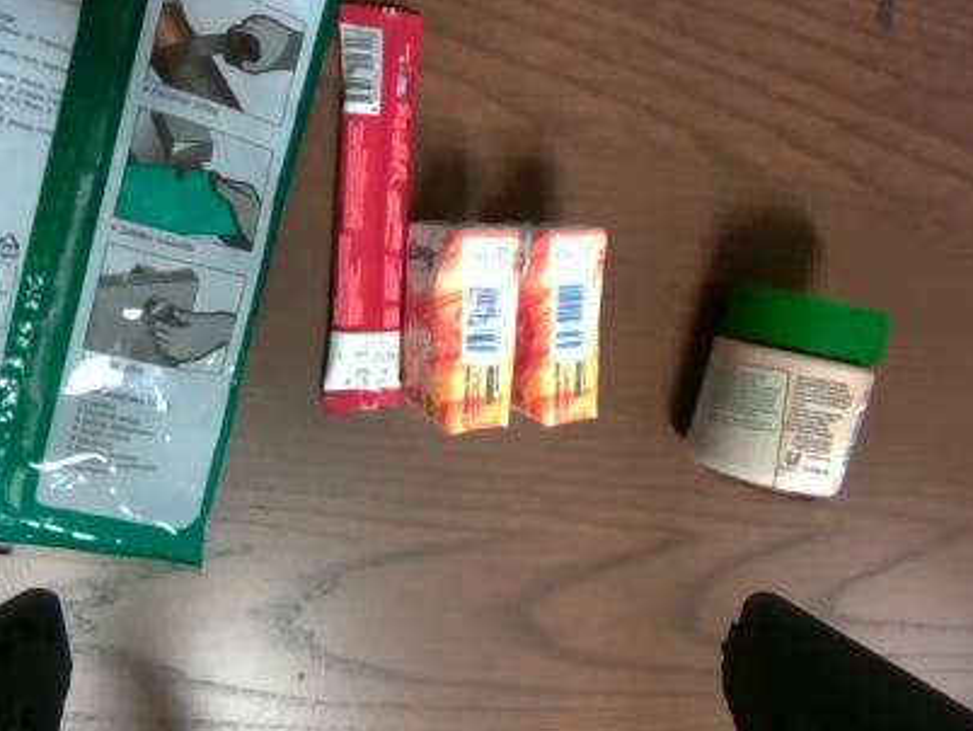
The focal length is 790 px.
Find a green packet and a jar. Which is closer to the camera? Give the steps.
Green packet: pixel (107, 49), depth ≈ 26.0 cm
Jar: pixel (797, 357), depth ≈ 32.2 cm
Compare the depths: 26.0 < 32.2
Answer: green packet
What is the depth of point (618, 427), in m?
0.37
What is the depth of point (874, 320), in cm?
32.8
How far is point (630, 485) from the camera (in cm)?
37.9
